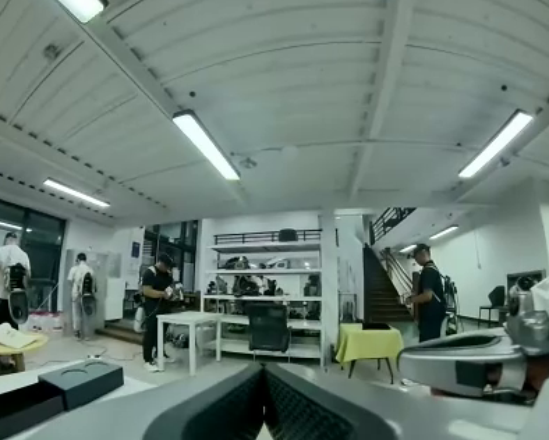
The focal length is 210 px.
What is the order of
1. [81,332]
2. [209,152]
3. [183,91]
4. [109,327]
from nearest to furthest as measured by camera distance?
[183,91] < [209,152] < [81,332] < [109,327]

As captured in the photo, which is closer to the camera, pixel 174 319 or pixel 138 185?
pixel 174 319

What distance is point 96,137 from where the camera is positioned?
214.2 cm

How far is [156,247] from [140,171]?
12.192ft

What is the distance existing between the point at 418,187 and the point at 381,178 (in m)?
0.878

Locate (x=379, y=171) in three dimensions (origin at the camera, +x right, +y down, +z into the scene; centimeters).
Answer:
(165.2, -80.2, 320.2)

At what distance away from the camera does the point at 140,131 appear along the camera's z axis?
2237 mm

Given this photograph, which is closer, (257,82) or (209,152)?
(257,82)

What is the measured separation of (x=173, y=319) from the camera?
230.3cm

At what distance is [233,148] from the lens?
107.91 inches

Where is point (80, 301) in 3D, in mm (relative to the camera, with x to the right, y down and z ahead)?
(-3882, 1438, 3014)

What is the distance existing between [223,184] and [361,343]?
3185 millimetres

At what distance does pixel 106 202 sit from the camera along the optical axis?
3.152 m

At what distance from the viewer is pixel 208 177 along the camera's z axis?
11.214 ft

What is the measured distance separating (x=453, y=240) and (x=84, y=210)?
30.486 ft

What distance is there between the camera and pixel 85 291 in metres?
3.136

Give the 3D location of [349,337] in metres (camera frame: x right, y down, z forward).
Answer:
(0.873, 1.310, 2.079)

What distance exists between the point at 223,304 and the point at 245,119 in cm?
381.2

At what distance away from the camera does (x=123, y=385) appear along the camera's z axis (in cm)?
47.7

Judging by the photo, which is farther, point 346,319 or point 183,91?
point 346,319

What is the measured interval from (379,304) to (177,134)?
244.27 inches

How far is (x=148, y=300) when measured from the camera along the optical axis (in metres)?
2.480

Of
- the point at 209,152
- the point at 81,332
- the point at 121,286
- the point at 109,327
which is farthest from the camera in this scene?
the point at 121,286
